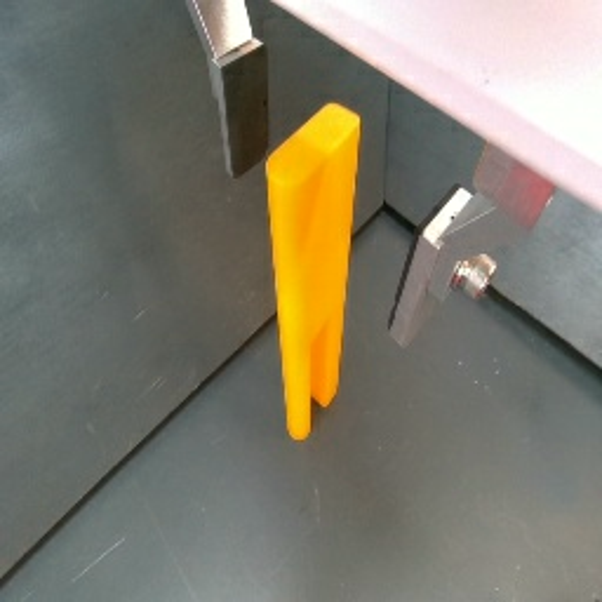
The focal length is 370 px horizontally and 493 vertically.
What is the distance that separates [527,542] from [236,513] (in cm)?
16.4

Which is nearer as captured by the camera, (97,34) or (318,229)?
(318,229)

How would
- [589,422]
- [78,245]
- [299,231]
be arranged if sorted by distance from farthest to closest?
1. [589,422]
2. [78,245]
3. [299,231]

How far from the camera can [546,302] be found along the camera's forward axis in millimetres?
255

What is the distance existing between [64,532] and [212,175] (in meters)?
0.185

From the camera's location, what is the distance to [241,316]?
258 mm

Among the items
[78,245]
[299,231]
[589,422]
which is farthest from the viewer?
[589,422]

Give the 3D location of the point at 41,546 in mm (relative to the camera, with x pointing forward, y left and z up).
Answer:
(208, 144, -104)

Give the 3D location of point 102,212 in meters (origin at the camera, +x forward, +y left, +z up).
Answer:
(0.214, 0.112, 0.040)

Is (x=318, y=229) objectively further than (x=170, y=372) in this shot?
No

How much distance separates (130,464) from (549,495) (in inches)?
9.93

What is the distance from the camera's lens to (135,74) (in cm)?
22.1

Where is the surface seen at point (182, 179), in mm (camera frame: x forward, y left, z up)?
(236, 72, 60)

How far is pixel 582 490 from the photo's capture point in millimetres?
214

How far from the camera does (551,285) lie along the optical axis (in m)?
0.254

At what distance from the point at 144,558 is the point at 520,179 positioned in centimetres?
22.2

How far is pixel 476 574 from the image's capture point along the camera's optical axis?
0.195m

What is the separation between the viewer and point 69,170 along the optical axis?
8.10 inches

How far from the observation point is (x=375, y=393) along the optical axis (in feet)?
0.811

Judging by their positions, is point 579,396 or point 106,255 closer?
point 106,255

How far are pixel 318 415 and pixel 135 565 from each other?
4.88 inches

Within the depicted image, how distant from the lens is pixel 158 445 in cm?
23.4
